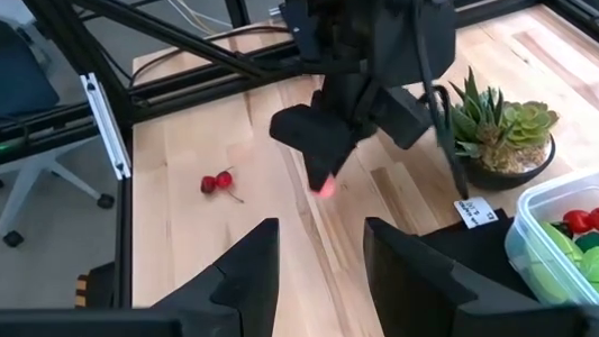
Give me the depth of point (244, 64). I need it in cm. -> Maybe 56.3 cm.
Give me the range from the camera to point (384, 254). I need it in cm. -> Looks like 8.6 cm.
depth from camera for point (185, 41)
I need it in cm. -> Point (185, 41) sits about 50.5 cm away.
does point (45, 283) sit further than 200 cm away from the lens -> Nope
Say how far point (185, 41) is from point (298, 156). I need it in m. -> Approximately 0.226 m.
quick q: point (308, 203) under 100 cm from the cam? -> Yep
